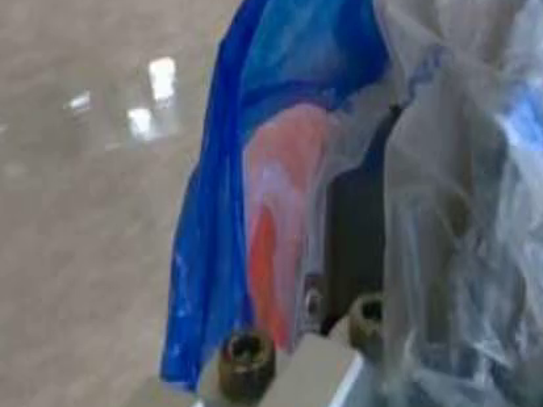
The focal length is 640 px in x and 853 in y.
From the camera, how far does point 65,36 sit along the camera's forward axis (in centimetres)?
44.7

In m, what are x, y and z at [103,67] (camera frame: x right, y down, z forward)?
(-0.113, -0.071, 0.456)

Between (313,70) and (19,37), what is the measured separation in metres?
0.33

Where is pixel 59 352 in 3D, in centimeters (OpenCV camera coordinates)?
(-13.0, 6.9, 42.4)

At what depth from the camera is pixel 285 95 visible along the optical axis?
5.93 inches

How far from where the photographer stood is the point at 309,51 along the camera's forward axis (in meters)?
0.15

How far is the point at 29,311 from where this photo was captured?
0.42m

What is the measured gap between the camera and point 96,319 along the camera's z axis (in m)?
0.44

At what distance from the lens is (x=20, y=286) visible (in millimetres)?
418

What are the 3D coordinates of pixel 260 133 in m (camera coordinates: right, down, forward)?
(-0.002, -0.012, 0.152)

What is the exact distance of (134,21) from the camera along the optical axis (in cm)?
47.1

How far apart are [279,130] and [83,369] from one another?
12.51 inches

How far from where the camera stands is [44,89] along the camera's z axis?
43.6cm

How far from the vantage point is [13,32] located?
0.43m
